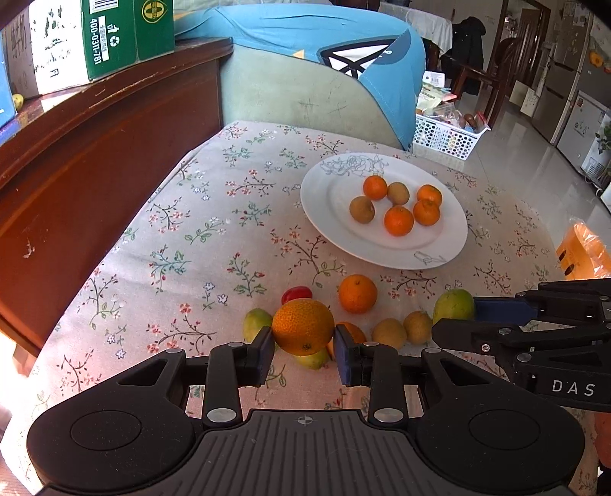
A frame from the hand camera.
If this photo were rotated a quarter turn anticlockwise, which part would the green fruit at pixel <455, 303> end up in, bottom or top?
Top
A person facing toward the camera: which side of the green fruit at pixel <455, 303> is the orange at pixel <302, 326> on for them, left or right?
Right
